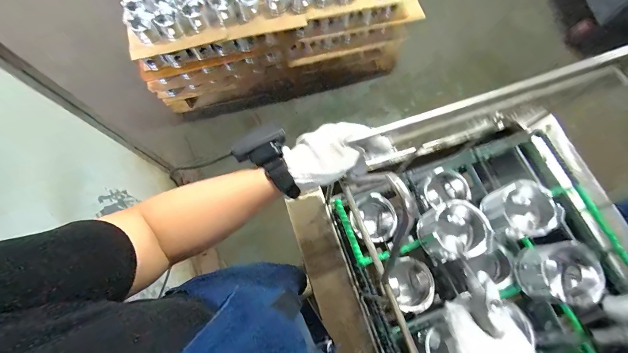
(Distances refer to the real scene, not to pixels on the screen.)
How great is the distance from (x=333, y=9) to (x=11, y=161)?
1190mm

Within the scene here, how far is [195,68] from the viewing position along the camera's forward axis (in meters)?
1.282

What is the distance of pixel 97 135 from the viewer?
875mm

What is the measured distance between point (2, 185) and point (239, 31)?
0.907m

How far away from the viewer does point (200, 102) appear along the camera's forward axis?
4.899 ft

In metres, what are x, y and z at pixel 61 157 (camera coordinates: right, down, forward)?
(-0.740, -0.055, 0.844)

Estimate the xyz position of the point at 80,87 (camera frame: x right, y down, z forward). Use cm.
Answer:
(-95.8, -36.6, 118.5)

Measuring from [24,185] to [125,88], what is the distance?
60.3 cm

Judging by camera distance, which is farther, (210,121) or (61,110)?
(210,121)

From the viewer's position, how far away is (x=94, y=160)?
91.3cm

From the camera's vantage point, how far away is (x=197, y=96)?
4.748ft

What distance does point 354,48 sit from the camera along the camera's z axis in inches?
54.74

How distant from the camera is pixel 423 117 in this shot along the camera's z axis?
1.246 ft

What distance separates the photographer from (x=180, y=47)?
115.1 centimetres

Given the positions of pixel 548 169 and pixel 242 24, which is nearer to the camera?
pixel 548 169

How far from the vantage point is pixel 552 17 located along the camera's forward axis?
162.7cm

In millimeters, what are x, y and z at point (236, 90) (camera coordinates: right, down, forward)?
(-396, -442, 1482)

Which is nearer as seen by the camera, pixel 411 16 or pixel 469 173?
pixel 469 173

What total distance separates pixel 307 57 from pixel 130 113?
0.901m

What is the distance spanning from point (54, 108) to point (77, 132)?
0.096m

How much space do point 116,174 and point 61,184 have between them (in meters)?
0.146

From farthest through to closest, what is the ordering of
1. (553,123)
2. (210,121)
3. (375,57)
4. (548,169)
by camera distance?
(210,121) → (375,57) → (553,123) → (548,169)

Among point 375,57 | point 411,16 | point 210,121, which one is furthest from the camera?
point 210,121
